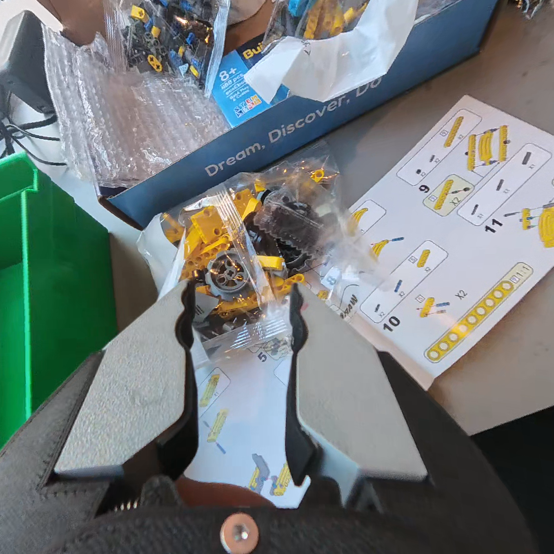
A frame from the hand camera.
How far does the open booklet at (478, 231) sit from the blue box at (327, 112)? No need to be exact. The estimated distance from the open booklet at (478, 231) to the blue box at (327, 112) is 143 mm.
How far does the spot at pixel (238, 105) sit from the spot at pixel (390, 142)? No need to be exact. The estimated distance from the spot at pixel (238, 105) to the spot at pixel (390, 142) is 141 mm.
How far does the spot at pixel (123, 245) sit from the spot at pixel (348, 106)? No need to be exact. The estimated distance from the spot at pixel (123, 245) to the spot at pixel (348, 106) is 235 mm.
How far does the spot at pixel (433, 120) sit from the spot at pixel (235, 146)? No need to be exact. The estimated distance from the spot at pixel (433, 120) to the spot at pixel (235, 146) is 158 mm.
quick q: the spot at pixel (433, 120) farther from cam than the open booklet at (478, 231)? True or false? True.
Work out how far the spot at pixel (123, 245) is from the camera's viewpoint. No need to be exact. The estimated depth of the spot at pixel (123, 245) from the camera is 308 mm.
